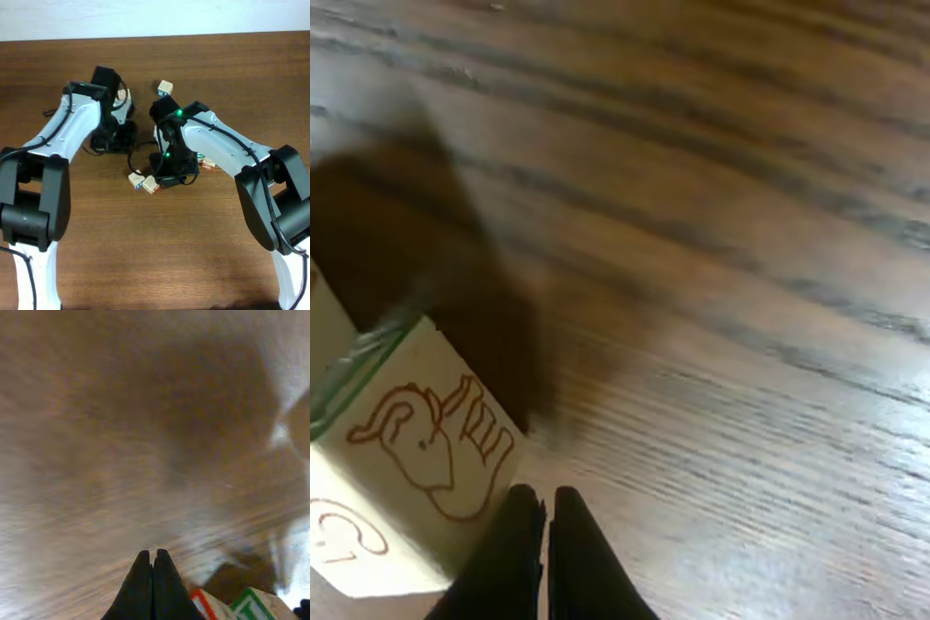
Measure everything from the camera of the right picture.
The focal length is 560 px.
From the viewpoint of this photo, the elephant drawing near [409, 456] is 3.0 in away.
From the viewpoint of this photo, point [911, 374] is 3.1 in away.
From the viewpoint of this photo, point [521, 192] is 2.9 in away.
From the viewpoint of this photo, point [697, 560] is 4.3 in away.
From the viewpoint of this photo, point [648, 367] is 3.4 in away.
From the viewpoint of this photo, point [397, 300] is 3.5 in away.
